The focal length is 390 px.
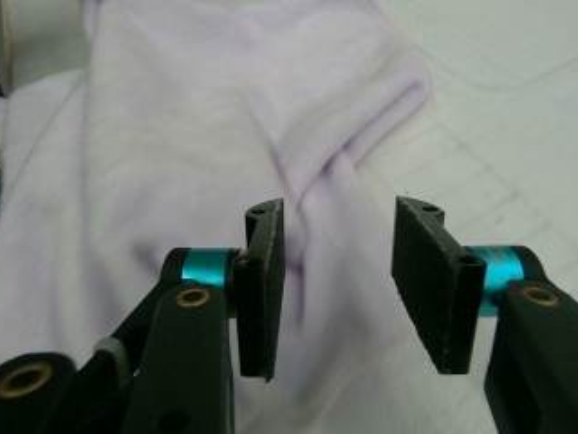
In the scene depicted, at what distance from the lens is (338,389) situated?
0.501ft

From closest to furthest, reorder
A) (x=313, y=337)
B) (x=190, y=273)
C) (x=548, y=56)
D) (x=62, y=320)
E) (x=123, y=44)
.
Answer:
1. (x=190, y=273)
2. (x=313, y=337)
3. (x=62, y=320)
4. (x=548, y=56)
5. (x=123, y=44)

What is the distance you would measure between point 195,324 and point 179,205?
147 mm

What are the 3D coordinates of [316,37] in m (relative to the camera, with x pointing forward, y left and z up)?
(0.283, -0.020, 0.130)

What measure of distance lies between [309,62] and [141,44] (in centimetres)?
11.3

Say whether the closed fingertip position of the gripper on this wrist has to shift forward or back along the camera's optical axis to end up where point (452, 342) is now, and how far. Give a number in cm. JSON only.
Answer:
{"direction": "back", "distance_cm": 3.7}

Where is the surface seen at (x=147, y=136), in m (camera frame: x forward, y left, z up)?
(0.227, 0.081, 0.046)

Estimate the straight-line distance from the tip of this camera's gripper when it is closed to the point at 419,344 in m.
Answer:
0.07

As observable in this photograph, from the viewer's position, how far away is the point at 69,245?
0.21m

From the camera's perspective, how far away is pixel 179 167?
0.21 meters

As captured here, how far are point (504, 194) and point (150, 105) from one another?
0.671ft

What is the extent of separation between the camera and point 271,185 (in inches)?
8.12

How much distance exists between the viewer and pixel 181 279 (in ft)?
0.26

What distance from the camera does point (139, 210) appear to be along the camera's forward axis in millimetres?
200

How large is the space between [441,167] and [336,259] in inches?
2.93

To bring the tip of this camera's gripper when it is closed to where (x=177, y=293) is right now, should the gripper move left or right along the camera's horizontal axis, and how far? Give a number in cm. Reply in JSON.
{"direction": "left", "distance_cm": 3.2}

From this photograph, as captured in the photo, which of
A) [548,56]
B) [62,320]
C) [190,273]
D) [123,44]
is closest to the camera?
[190,273]

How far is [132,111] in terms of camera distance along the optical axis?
0.24m

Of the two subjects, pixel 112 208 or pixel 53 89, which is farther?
pixel 53 89

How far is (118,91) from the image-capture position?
24.2 cm

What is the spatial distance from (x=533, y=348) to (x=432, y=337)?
0.086 feet

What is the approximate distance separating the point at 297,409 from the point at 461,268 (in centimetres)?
10.7

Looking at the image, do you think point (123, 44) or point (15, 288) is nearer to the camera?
point (15, 288)

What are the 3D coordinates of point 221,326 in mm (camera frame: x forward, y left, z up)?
(62, 11, -17)

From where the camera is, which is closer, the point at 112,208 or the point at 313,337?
the point at 313,337

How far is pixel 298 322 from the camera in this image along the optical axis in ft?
0.56

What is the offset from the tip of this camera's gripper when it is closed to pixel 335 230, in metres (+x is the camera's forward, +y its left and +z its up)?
(0.079, -0.011, 0.000)
